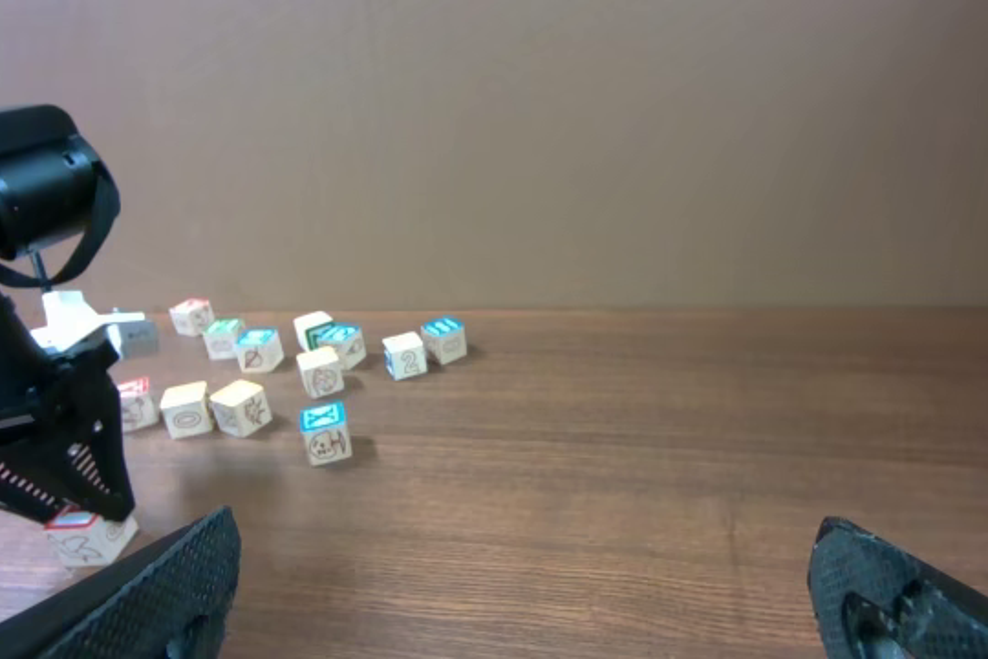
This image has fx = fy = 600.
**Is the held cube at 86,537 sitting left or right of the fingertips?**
Left for the held cube at 86,537.

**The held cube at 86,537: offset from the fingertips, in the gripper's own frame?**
Go 25.0 cm to the left, 17.5 cm down and 18.0 cm forward.

